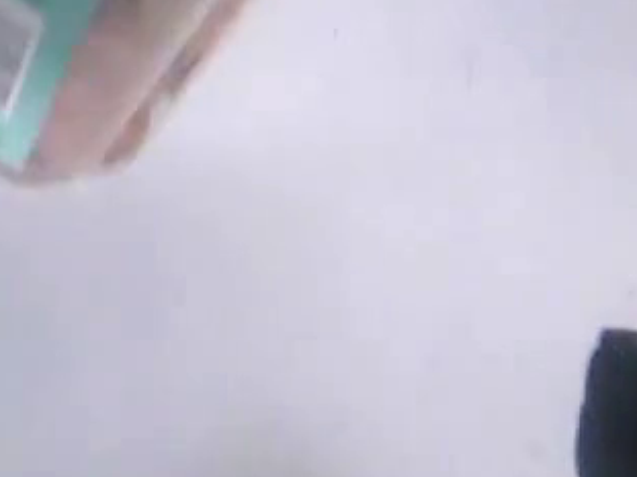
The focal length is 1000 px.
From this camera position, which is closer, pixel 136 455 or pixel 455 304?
pixel 136 455

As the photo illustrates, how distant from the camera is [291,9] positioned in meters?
0.21

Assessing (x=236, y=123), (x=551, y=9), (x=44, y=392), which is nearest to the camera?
(x=44, y=392)

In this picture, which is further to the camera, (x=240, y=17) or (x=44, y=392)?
(x=240, y=17)

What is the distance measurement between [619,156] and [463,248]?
0.04 m

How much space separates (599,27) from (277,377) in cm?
11.3

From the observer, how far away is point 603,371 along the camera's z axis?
0.12 metres

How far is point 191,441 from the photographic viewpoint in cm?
17.7

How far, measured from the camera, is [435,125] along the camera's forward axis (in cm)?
21.3

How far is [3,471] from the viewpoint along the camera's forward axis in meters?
0.16

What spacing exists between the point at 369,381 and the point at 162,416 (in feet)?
0.13

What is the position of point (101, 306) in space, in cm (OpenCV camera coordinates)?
(-3.8, 1.2, 17.7)

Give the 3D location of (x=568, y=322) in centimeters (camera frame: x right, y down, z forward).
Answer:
(4.8, 1.6, 21.0)

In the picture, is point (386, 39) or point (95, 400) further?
point (386, 39)

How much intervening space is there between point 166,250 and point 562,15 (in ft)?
0.36

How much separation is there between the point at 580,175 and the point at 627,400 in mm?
112

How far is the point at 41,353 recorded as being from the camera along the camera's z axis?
0.561 feet

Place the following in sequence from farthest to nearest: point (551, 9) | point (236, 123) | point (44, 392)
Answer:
point (551, 9) > point (236, 123) > point (44, 392)

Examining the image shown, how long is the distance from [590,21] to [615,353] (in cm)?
13.5

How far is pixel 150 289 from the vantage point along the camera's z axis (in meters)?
0.18

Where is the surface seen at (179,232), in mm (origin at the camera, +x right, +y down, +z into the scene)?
(-26, -1, 186)

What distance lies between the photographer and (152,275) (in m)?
0.18

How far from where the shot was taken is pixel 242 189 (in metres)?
0.19
